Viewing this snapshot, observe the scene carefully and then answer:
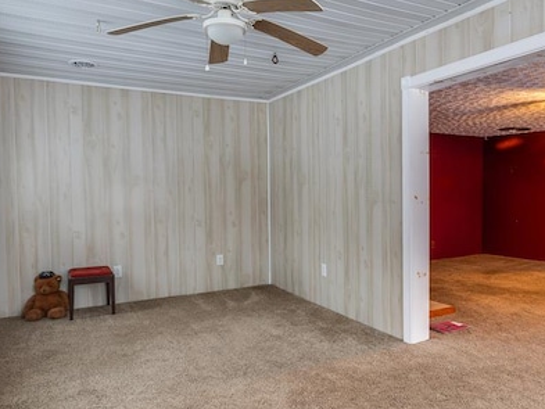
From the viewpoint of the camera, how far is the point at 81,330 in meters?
3.97

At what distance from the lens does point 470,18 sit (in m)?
2.74

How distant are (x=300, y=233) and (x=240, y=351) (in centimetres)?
183

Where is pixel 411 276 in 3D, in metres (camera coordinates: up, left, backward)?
(-0.55, -1.05, -3.33)

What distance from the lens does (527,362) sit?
2.89 meters

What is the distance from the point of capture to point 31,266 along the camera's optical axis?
4.59m

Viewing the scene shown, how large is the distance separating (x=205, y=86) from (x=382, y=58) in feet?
6.71

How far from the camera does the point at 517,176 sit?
7526mm

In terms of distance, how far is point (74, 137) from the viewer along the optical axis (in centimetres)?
473

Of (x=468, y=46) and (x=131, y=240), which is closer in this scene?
(x=468, y=46)

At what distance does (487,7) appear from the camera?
2.61 meters

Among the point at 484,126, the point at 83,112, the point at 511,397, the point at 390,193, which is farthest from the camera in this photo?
the point at 484,126

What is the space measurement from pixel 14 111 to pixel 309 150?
2.86 meters

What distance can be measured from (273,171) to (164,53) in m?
2.10

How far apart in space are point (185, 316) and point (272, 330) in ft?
3.17

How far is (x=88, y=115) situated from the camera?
15.7 ft

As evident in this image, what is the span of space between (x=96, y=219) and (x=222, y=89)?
6.28 ft

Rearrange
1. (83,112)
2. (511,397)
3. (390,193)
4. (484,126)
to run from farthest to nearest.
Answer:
(484,126)
(83,112)
(390,193)
(511,397)

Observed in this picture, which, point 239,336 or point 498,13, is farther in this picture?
point 239,336

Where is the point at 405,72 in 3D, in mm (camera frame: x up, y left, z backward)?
(988, -1003, -3307)

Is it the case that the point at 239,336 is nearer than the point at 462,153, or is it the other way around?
the point at 239,336

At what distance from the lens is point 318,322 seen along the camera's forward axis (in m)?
3.97

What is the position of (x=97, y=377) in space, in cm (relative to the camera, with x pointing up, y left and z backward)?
(-111, 110, -297)
